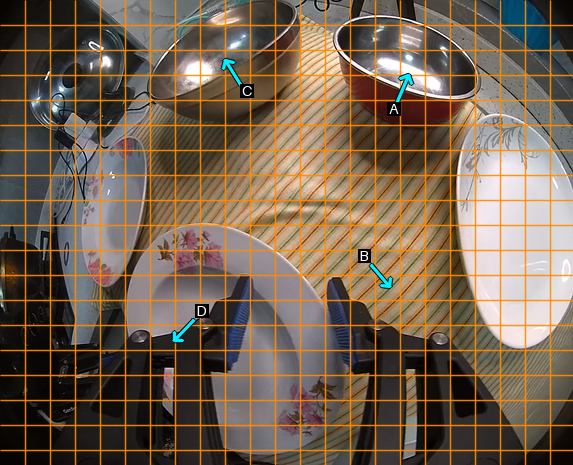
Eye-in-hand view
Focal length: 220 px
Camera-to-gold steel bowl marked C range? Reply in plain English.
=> The distance from the camera to the gold steel bowl marked C is 0.171 m.
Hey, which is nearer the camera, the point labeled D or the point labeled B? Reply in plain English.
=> Between the point labeled D and the point labeled B, the one that comes first in depth is the point labeled D.
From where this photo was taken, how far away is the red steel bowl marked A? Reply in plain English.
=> The range from the camera to the red steel bowl marked A is 0.131 m.
